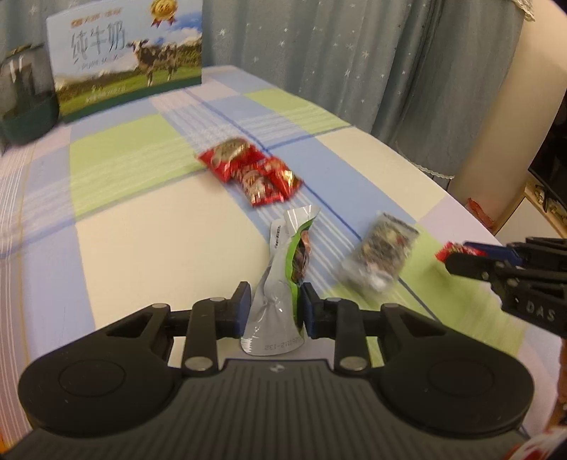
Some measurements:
Operator: Who's farther from the camera here, pixel (74, 129) or pixel (481, 330)?
Robot: pixel (74, 129)
Operator: camera distance: pixel (316, 233) less than pixel (167, 17)?
Robot: yes
Operator: farther from camera: pixel (386, 242) or pixel (425, 149)?
Robot: pixel (425, 149)
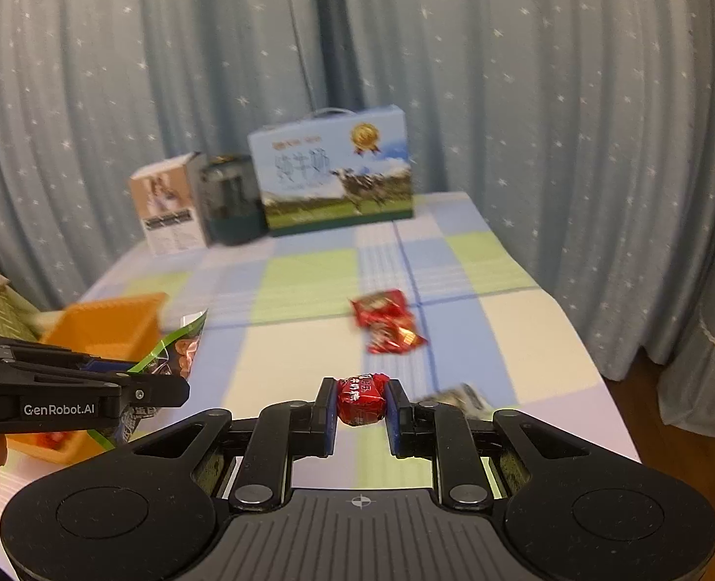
Operator: Who's farther from the camera here, pixel (46, 322) or pixel (437, 302)?
Robot: pixel (46, 322)
Operator: camera distance: pixel (557, 165) less than pixel (474, 91)?
Robot: no
Operator: farther from camera: pixel (452, 306) or pixel (406, 168)?
Robot: pixel (406, 168)
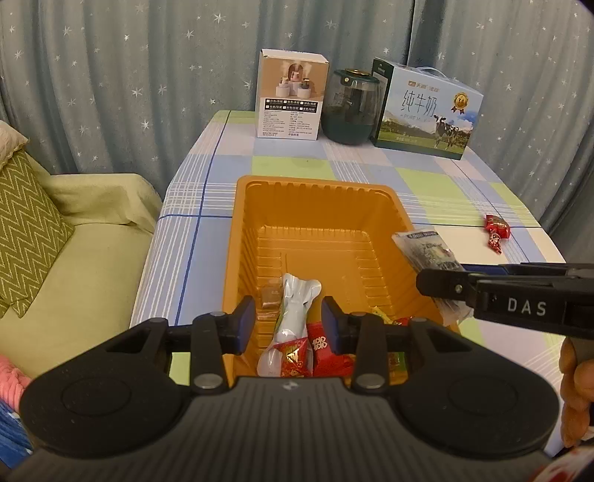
Operator: Who's farther from the camera here, pixel (370, 356) or pixel (284, 128)?
Robot: pixel (284, 128)
Operator: camera distance: pixel (108, 231) less than pixel (398, 114)?
Robot: no
Operator: farther from camera: pixel (93, 147) or pixel (451, 264)?
Robot: pixel (93, 147)
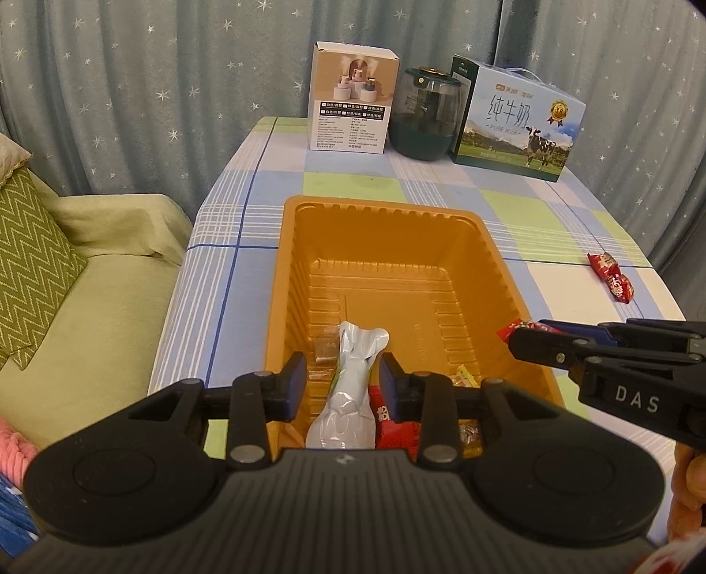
Operator: Who's farther from the camera here, pixel (214, 88) or pixel (520, 133)?
Robot: pixel (214, 88)
Operator: camera distance: pixel (269, 239) less than pixel (491, 122)?
Robot: yes
Operator: farther from camera: pixel (127, 355) or pixel (556, 423)?
Robot: pixel (127, 355)
